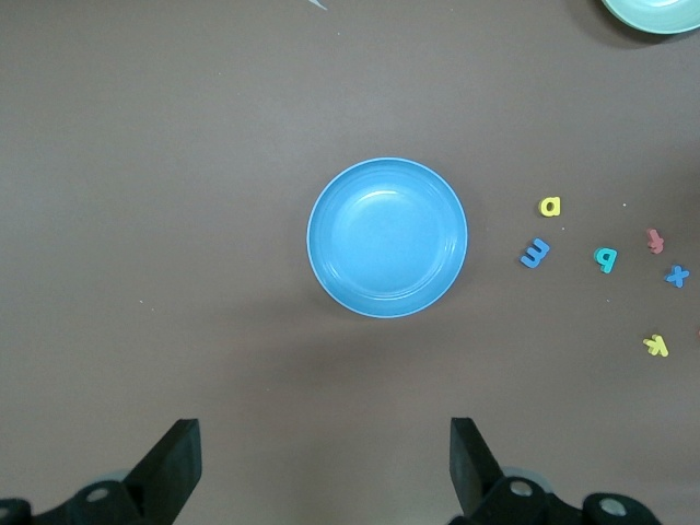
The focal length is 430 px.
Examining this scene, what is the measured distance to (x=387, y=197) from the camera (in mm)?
528

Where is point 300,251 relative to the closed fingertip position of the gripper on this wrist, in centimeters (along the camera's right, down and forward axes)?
(-5.7, -8.3, 37.7)

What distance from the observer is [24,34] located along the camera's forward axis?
1.599 feet

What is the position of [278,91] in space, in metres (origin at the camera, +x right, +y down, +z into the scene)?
(-0.090, -0.212, 0.507)

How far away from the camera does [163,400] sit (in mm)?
568

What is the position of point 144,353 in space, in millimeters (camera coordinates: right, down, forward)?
(-275, 114, 556)

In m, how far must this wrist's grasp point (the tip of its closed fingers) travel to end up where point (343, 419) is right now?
0.443

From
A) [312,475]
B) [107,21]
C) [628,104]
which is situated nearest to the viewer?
[107,21]

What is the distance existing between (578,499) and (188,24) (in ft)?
2.707

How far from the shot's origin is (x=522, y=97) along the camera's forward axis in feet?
1.703

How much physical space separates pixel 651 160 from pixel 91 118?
699 mm

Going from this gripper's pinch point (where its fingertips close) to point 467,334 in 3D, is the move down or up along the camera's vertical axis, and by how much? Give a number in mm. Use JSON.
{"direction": "down", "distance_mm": 27}

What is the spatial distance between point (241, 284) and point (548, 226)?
40.5 cm

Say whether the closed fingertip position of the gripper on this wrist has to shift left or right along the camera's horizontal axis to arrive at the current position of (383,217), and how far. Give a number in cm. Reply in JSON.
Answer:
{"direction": "right", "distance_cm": 4.8}

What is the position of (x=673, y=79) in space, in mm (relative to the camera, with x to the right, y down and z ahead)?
(396, -233, 521)

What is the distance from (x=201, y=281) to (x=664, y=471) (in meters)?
0.711

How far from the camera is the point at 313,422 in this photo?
58.1 centimetres

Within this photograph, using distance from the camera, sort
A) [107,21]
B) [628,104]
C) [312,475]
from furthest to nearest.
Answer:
[312,475], [628,104], [107,21]

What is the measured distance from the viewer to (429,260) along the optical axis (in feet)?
1.780

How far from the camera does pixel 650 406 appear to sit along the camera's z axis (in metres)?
0.596

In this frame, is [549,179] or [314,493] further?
[314,493]

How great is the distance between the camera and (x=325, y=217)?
521mm

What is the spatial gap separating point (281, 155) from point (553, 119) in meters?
0.342

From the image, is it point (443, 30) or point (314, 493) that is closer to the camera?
point (443, 30)

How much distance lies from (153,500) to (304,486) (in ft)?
1.776

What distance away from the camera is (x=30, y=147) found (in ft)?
1.667
